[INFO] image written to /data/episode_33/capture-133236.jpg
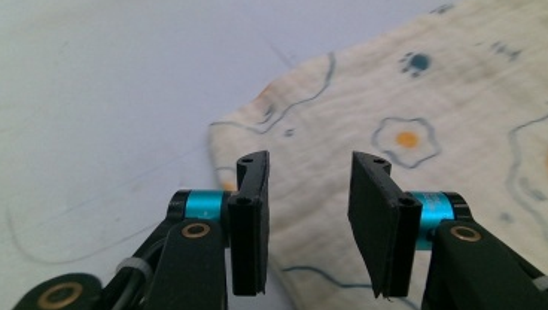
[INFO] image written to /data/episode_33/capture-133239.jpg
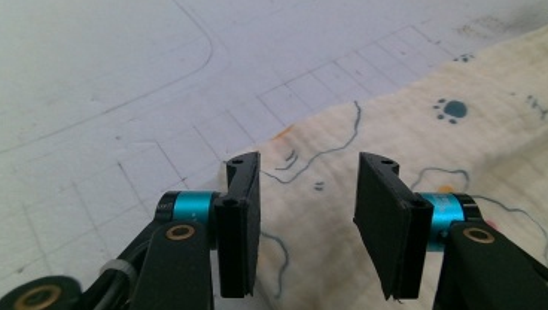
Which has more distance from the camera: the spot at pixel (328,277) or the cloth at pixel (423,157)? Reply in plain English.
In this photo, of the cloth at pixel (423,157) and the spot at pixel (328,277), the more distant one is the cloth at pixel (423,157).
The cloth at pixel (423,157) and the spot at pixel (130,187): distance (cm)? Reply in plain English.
From the cloth at pixel (423,157) to the spot at pixel (130,187) it is 13.8 centimeters.
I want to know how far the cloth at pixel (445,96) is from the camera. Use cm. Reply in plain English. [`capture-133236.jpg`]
The depth of the cloth at pixel (445,96) is 16.2 centimeters.
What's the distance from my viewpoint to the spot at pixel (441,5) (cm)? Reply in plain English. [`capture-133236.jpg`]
The spot at pixel (441,5) appears at a camera distance of 20.6 centimeters.
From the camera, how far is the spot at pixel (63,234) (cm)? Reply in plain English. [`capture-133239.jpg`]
The distance between the lens and the spot at pixel (63,234) is 12.7 centimeters.
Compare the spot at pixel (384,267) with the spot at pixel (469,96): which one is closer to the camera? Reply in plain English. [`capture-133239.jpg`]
Comparing the spot at pixel (384,267) with the spot at pixel (469,96), the nearer to the camera is the spot at pixel (384,267).
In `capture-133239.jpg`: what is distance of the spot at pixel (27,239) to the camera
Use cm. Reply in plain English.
The z-distance from the camera to the spot at pixel (27,239) is 12.5 centimeters.
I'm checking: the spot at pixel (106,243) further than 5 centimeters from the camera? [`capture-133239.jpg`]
Yes.
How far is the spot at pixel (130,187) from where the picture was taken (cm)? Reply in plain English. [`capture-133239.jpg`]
The distance from the camera to the spot at pixel (130,187) comes out to 14.2 centimeters.
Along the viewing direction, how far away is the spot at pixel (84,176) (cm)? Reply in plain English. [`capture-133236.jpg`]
The spot at pixel (84,176) appears at a camera distance of 14.3 centimeters.
